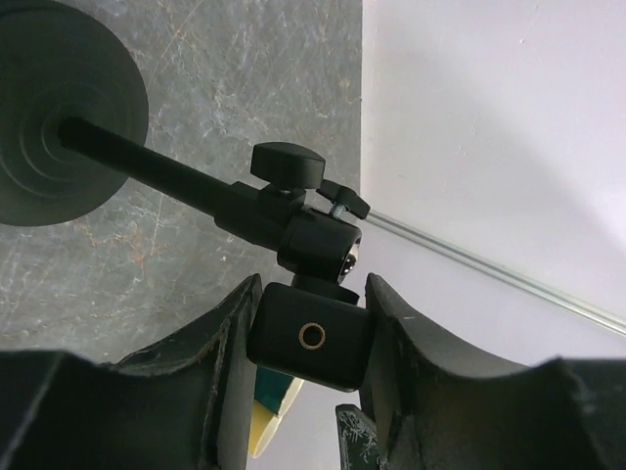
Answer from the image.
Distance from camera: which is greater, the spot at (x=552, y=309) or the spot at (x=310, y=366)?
spot at (x=552, y=309)
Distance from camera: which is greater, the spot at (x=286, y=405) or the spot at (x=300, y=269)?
spot at (x=286, y=405)
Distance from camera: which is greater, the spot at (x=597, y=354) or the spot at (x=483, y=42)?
spot at (x=597, y=354)
